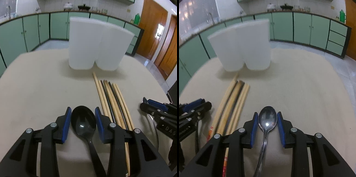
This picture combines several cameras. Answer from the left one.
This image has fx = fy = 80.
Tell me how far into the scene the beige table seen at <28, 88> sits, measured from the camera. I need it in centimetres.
14.4cm.
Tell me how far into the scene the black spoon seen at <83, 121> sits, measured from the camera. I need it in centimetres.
10.8cm.
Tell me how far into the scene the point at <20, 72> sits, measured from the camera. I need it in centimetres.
16.9cm.
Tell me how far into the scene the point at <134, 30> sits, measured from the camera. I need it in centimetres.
126.1cm.
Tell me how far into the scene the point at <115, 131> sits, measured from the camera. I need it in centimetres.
6.5cm.
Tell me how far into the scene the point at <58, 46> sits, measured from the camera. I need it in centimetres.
148.3cm.
